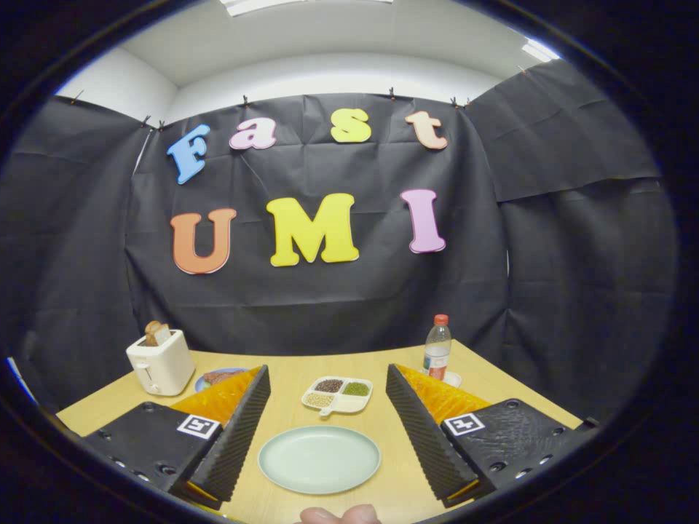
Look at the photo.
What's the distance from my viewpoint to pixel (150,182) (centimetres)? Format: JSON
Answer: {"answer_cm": 79}
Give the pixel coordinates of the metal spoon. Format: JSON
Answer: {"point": null}
